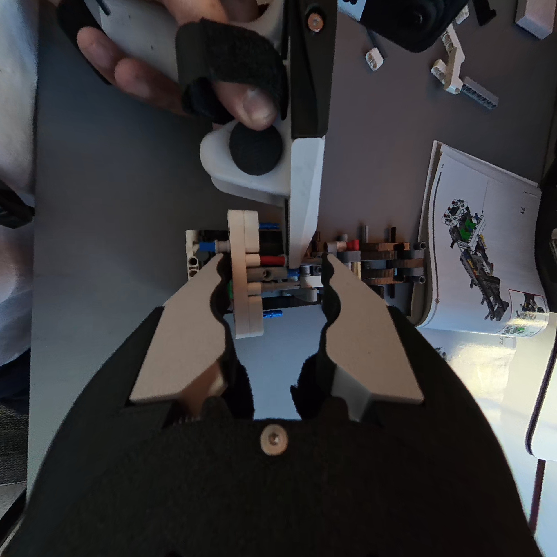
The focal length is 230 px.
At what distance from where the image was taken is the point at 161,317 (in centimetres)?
8.7

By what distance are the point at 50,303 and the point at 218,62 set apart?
17.5 cm

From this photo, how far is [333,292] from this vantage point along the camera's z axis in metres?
0.10

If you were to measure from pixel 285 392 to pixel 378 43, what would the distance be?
1.065 ft

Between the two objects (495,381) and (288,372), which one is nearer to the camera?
(288,372)

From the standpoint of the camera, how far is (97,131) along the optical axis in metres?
0.16

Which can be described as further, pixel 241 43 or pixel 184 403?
pixel 241 43

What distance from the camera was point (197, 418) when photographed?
0.222 feet

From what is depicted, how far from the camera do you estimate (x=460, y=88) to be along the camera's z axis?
0.24 metres

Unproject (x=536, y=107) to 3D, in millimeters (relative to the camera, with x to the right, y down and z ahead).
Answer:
(312, -207, 283)

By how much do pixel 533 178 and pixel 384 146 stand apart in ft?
0.74

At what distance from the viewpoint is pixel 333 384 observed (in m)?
0.07

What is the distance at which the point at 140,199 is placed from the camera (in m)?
0.17

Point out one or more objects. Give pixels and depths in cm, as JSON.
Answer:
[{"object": "red axle", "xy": [271, 260], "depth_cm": 13.7}, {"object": "grey table", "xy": [120, 211], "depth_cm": 16.3}, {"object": "lego model", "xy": [244, 271], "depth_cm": 12.9}, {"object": "open instruction booklet", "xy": [470, 241], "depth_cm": 25.4}]

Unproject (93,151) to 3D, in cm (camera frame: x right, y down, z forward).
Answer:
(-12.3, -8.5, 15.6)

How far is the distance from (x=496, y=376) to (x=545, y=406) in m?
0.12

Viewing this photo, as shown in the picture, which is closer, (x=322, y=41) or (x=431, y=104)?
(x=322, y=41)

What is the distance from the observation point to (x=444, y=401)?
6.0 cm
